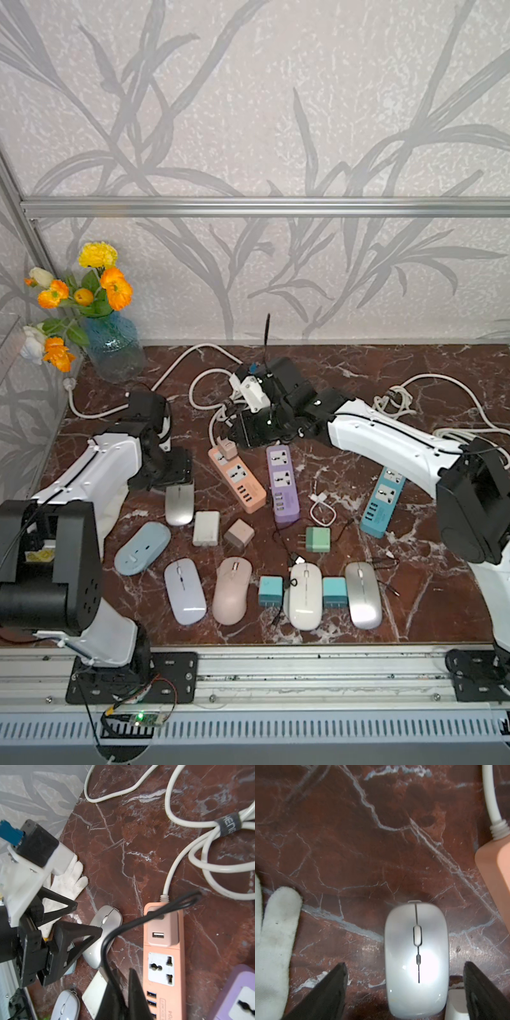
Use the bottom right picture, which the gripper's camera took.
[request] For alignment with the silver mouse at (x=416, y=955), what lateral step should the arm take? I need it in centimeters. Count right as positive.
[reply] +0.9
